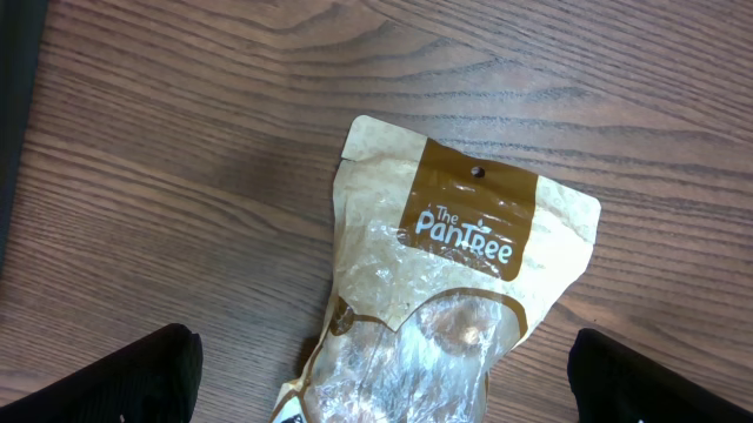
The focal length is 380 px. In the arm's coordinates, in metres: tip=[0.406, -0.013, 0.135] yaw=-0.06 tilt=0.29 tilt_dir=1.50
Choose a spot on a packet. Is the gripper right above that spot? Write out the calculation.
Packet: pixel (466, 234)
Spot straight below the gripper: (376, 239)
Gap right in the picture ≈ 0.048 m
Gap up in the picture ≈ 0.004 m
Picture right, in the arm's axes = (cos(yaw), sin(yaw)) = (cos(-0.06), sin(-0.06)) = (0.998, -0.060)
Picture up, in the arm's axes = (-sin(yaw), cos(yaw)) = (0.060, 0.998)
Move = gap right × picture right + gap up × picture up = 0.048 × (0.998, -0.060) + 0.004 × (0.060, 0.998) = (0.048, 0.001) m
New position = tip + move = (0.406, -0.013) + (0.048, 0.001) = (0.454, -0.012) m
Length of the move = √(0.048² + 0.001²) = 0.048 m
Lined up (within 0.02 m)? 0.048 ≥ 0.02, so no
